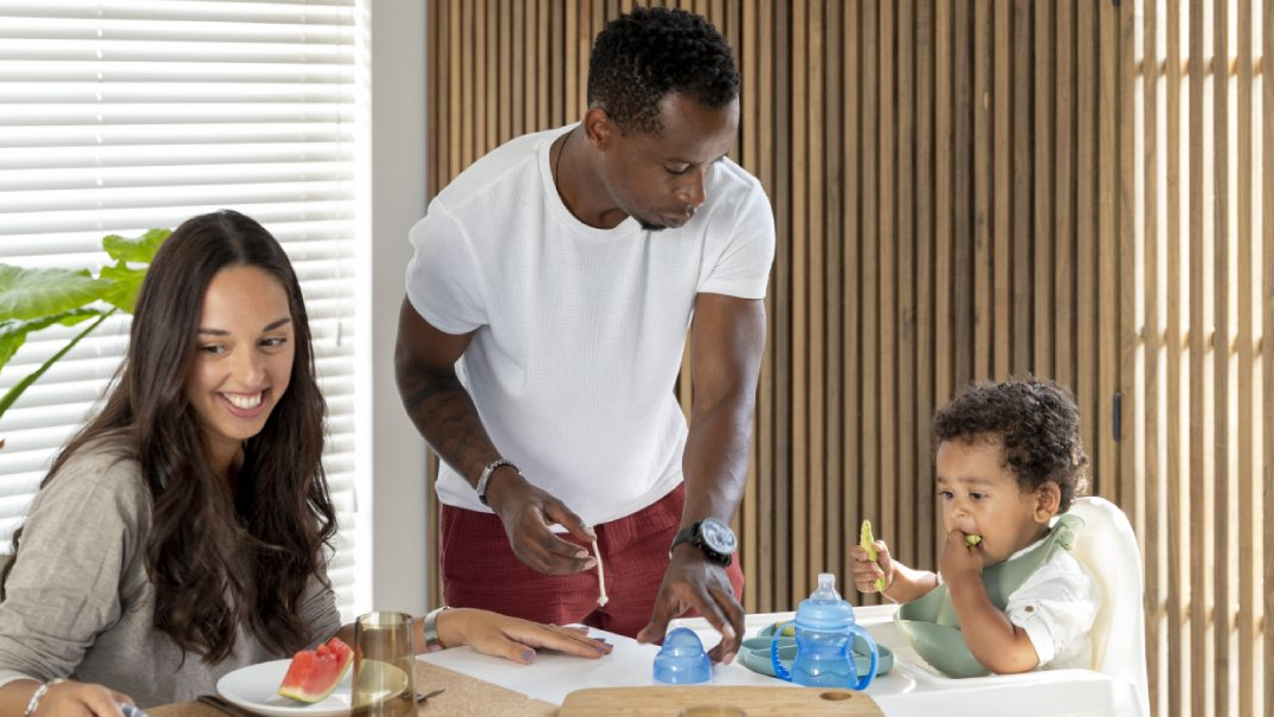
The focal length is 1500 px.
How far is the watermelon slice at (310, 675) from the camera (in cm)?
182.4
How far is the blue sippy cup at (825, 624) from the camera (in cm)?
204.7
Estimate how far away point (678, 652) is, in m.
1.99
